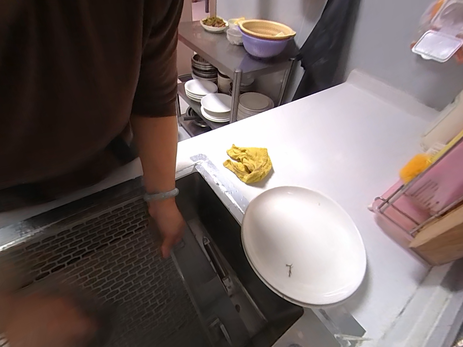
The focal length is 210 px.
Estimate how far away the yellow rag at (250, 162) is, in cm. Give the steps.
Endpoints: (223, 164), (271, 164)
True size: about 12.4 cm
Size in pixels = 271 - 223 = 48 px
Distance from the camera = focal length * true size / size in pixels = 210 * 12.4 / 48 = 54.2 cm
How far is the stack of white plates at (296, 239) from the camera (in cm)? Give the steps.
Endpoints: (242, 245), (364, 245)
True size: about 23.3 cm
Size in pixels = 364 - 242 = 122 px
Distance from the camera = focal length * true size / size in pixels = 210 * 23.3 / 122 = 40.1 cm
